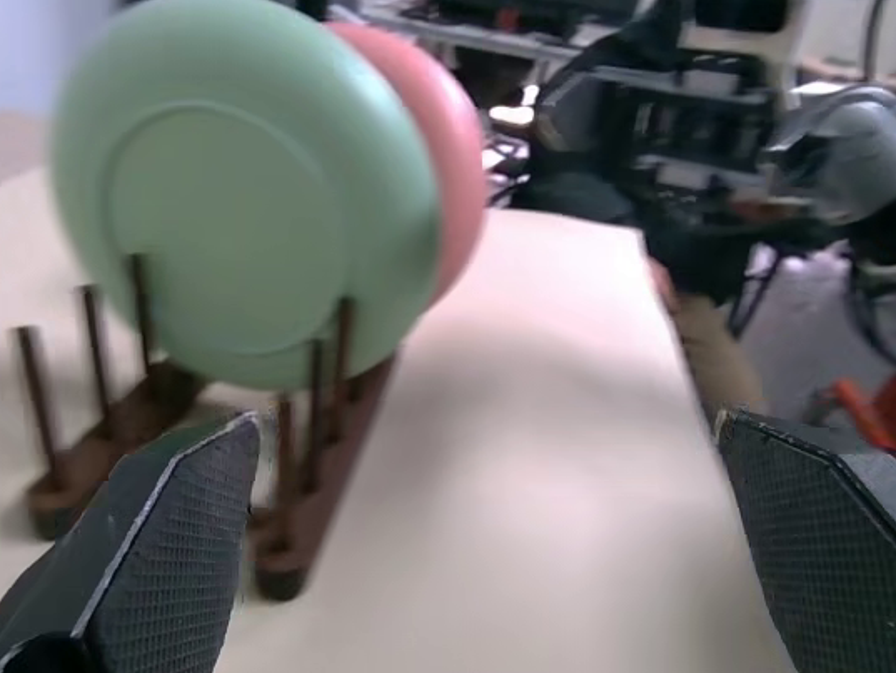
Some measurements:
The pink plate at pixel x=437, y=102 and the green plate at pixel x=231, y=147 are 11.4 centimeters apart.
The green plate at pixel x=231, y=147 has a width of 17.1 centimeters.
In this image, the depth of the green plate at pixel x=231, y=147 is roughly 25.7 centimeters.
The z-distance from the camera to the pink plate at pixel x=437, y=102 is 32.1 centimeters.
